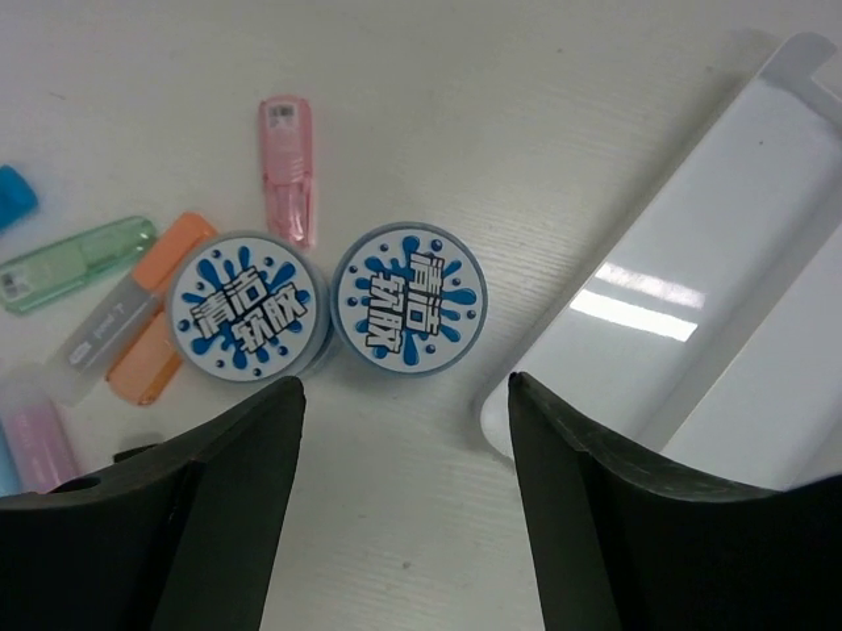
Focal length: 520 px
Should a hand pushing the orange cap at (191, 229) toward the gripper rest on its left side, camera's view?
yes
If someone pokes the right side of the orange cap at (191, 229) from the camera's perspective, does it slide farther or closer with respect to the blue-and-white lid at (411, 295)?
farther
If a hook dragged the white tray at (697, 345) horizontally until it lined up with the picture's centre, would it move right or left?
left
